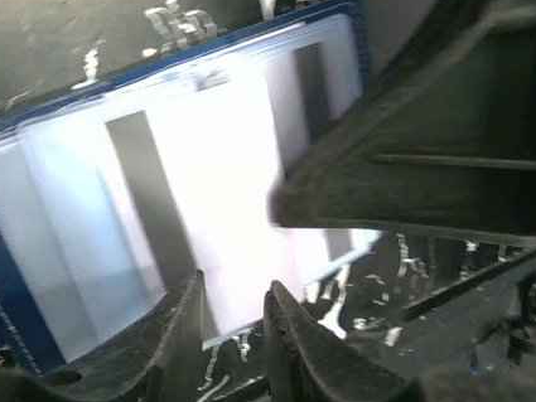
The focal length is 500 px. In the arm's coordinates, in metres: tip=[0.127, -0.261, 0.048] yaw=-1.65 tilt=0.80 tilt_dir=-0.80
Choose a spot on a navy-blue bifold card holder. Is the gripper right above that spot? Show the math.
Navy-blue bifold card holder: at (75, 206)
Where the gripper would land: (199, 271)
Offset right in the image ~ -0.037 m
Offset up in the image ~ 0.026 m
Image right, in the arm's axes = (cos(yaw), sin(yaw)) = (cos(-1.65), sin(-1.65)) = (-0.079, -0.997)
Image up, in the arm's axes = (-sin(yaw), cos(yaw)) = (0.997, -0.079)
Move = offset right * image right + offset up * image up = -0.037 * (-0.079, -0.997) + 0.026 * (0.997, -0.079) = (0.029, 0.035) m
Goal = tip + move = (0.127, -0.261) + (0.029, 0.035) = (0.156, -0.226) m
Length of the move = sqrt(0.029**2 + 0.035**2) = 0.045 m
Lined up (within 0.02 m)? 0.045 >= 0.02, so no
